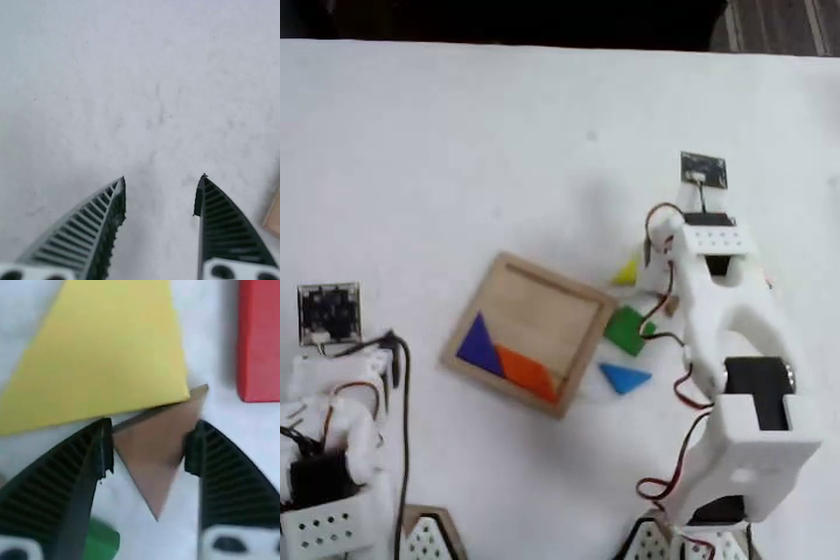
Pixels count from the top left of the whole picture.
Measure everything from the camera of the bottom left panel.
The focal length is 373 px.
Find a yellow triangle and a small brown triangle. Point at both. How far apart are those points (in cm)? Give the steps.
Yellow triangle: pixel (107, 334), depth ≈ 11.4 cm
Small brown triangle: pixel (154, 454), depth ≈ 12.1 cm
Offset in the image plane ≈ 4.1 cm
Depth offset = 12.1 - 11.4 = 0.7 cm
Straight-line distance = sqrt(offset in the image plane^2 + depth offset^2) = sqrt(4.1^2 + 0.7^2) = 4.2 cm
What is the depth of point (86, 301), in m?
0.112
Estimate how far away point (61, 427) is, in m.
0.129
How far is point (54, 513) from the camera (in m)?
0.087
